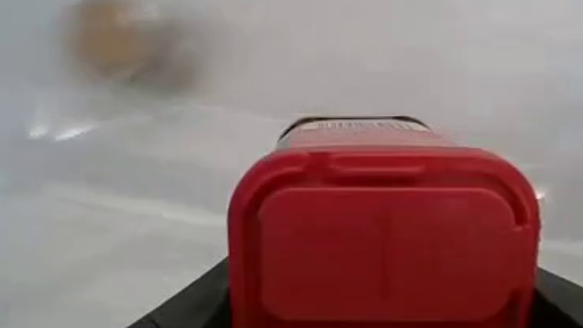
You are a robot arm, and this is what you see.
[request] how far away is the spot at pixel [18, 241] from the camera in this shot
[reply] Roughly 298 millimetres
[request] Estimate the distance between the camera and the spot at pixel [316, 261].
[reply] Roughly 80 millimetres
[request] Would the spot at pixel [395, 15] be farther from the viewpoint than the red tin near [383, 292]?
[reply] Yes
